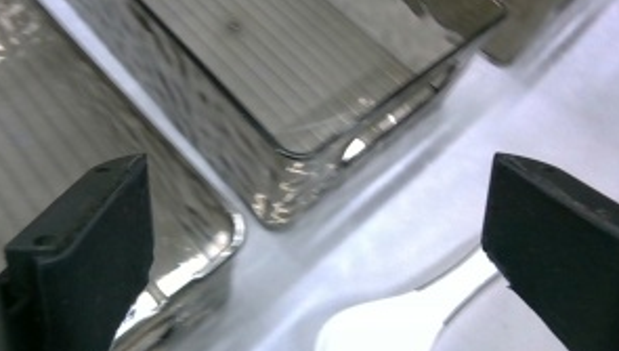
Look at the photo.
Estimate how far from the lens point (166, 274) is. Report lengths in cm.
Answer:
21.1
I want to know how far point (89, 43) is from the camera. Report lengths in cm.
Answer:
27.3
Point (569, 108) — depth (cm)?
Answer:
31.4
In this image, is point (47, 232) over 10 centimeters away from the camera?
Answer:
no
